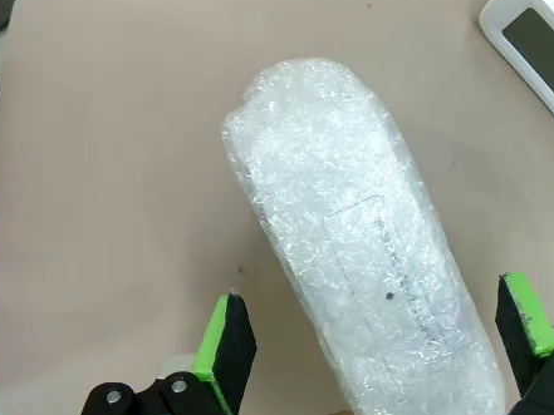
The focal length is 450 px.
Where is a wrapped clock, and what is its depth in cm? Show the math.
Location: (357, 311)
Opposite edges: (297, 295), (440, 225)
Span in the image = √((440 − 297)² + (295 − 225)²) = 159 px
True span ≈ 5.4 cm
Depth = focal length × true span ÷ span in the image = 450 × 5.4 ÷ 159 = 15.3 cm
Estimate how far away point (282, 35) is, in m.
0.22
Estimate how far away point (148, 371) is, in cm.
22.4
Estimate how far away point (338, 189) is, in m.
0.14
